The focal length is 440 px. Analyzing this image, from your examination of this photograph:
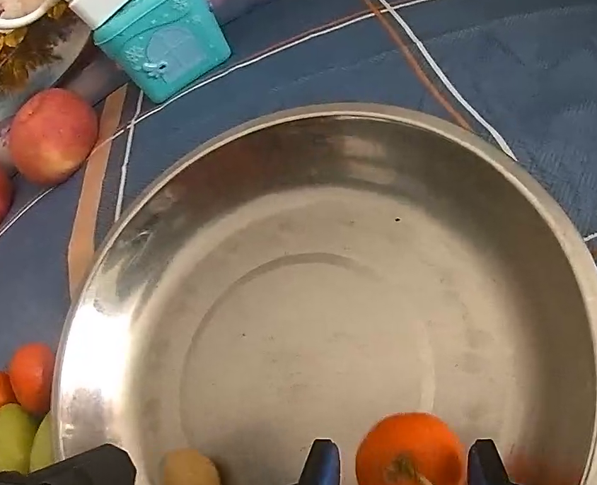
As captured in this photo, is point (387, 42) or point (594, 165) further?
point (387, 42)

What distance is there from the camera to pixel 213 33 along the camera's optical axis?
0.953 feet

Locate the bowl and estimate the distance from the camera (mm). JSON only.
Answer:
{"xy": [331, 152], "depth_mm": 194}

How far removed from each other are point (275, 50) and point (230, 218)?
14.4 cm

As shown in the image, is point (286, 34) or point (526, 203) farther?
point (286, 34)

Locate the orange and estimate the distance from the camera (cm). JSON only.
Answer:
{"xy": [409, 469], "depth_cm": 10.9}

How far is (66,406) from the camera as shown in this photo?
6.89 inches

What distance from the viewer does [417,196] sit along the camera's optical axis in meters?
0.178

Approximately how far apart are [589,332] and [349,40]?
23.3cm

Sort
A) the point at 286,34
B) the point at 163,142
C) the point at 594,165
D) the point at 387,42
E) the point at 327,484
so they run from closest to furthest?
1. the point at 327,484
2. the point at 594,165
3. the point at 387,42
4. the point at 163,142
5. the point at 286,34

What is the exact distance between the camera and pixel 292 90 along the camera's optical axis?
0.826 ft

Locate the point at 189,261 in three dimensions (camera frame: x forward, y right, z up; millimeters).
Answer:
(215, -55, -8)

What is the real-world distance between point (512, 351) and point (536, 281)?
0.027m

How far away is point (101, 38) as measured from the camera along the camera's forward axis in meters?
0.256

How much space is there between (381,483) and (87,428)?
142 mm

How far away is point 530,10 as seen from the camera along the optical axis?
9.09 inches

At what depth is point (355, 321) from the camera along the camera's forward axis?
0.556 ft

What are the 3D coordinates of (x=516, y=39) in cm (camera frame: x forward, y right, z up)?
(21.9, 11.9, 13.1)

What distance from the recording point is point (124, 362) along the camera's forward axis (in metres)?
0.199
